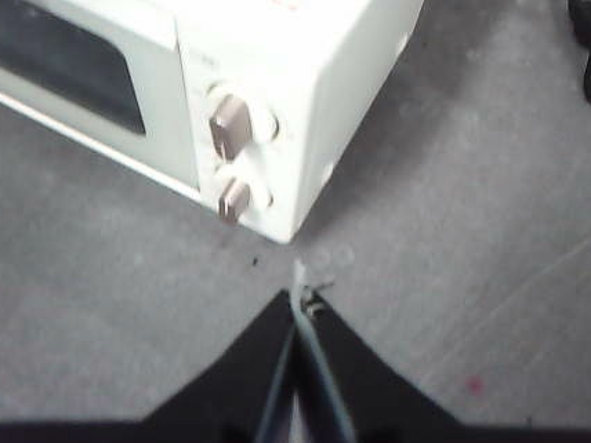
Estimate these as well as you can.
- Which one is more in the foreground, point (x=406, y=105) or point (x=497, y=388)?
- Pretty sure it's point (x=497, y=388).
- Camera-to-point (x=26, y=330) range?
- Estimated at 38.5 cm.
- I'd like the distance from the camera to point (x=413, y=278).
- Estimated at 41.9 cm.
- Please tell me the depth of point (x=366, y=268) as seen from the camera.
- Depth: 42.0 cm.
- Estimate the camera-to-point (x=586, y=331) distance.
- About 41.1 cm.
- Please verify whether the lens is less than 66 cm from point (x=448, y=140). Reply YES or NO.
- YES
